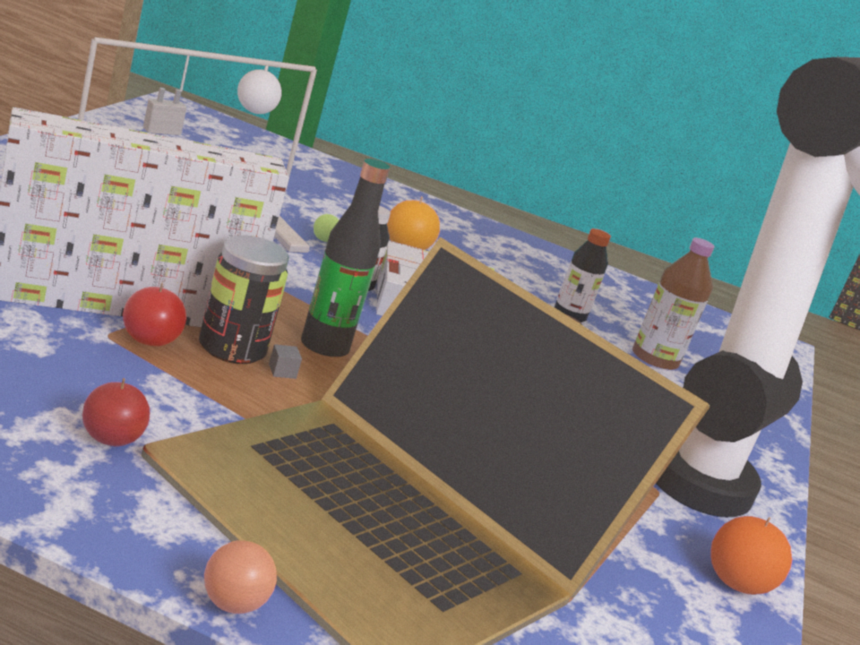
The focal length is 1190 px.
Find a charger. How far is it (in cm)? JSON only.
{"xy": [165, 115], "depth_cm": 150.0}
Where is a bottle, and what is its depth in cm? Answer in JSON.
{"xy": [347, 268], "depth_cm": 133.4}
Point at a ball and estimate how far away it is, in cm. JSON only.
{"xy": [259, 91], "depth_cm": 153.7}
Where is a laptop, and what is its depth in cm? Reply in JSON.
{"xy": [443, 465], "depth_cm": 117.7}
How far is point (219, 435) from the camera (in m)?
1.144
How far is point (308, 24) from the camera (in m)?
2.802
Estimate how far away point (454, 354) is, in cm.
121.7
